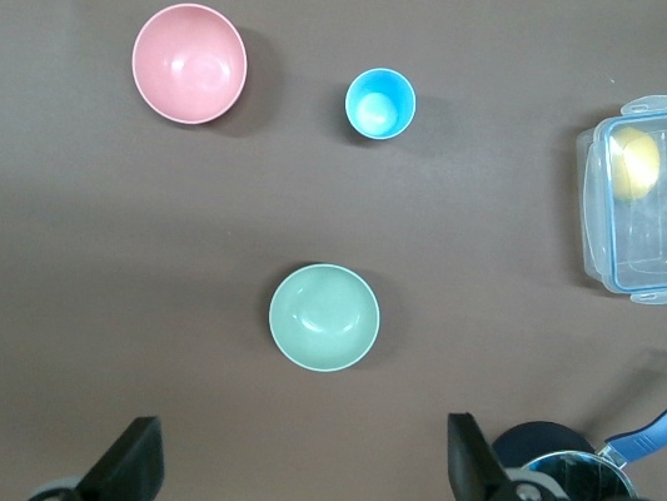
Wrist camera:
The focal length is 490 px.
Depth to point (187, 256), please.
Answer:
64 cm.
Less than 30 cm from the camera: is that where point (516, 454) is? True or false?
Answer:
False.
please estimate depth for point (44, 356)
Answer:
67 cm.
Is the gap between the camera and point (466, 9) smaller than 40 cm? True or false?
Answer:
False.
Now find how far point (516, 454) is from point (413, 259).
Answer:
27 cm.
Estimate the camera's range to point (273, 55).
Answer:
60 cm.
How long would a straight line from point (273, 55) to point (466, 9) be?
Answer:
24 cm.
